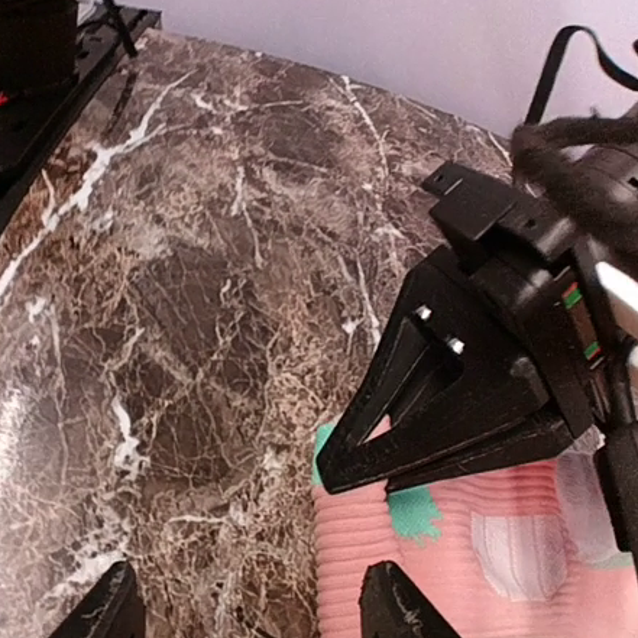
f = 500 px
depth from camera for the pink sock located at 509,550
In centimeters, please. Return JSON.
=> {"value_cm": 17.2}
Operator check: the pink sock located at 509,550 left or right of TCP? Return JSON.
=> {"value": "right"}
